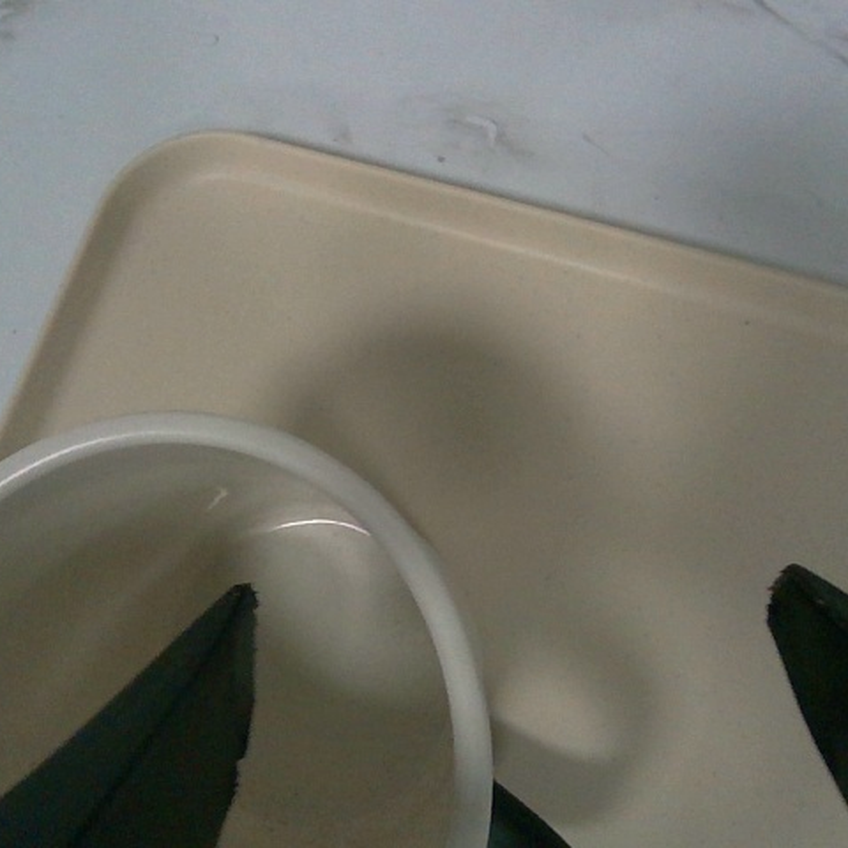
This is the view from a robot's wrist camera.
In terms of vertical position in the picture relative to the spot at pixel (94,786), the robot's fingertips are further up.
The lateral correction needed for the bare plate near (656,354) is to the right.
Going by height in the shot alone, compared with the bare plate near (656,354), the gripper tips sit lower.
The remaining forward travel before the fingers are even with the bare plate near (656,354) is 94 millimeters.
